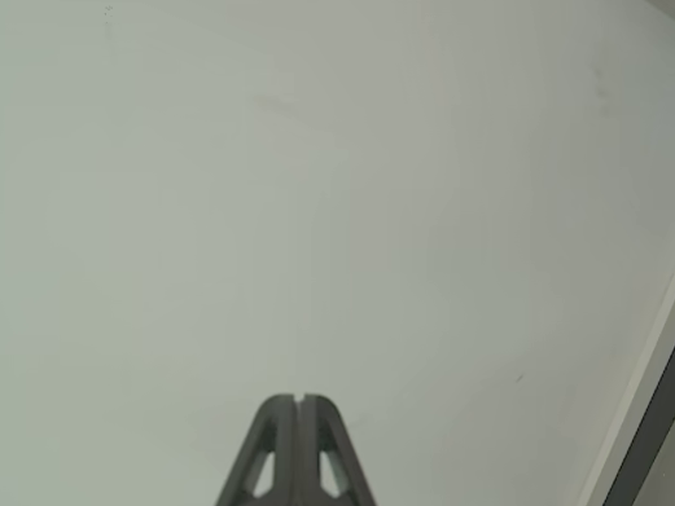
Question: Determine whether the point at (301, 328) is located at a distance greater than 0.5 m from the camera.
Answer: Yes.

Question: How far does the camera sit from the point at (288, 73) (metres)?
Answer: 0.547

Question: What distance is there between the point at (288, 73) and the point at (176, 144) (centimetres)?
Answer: 11.0

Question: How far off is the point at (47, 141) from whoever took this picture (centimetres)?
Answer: 54.2

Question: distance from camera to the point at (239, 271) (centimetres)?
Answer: 60.2

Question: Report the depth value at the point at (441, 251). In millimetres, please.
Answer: 620

